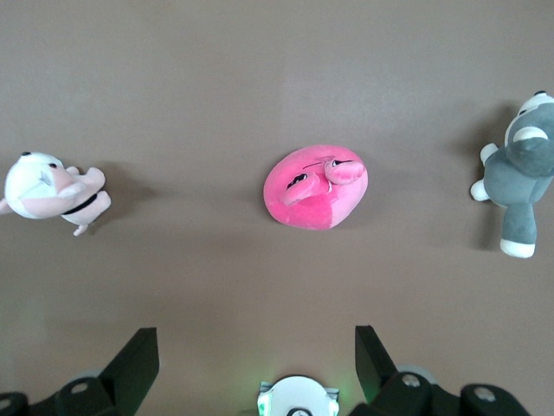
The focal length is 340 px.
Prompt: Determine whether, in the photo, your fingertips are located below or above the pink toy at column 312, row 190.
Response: below

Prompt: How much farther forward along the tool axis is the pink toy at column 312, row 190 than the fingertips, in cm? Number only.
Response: 34.2

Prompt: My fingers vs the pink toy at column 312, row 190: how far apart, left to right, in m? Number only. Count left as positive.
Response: -0.064

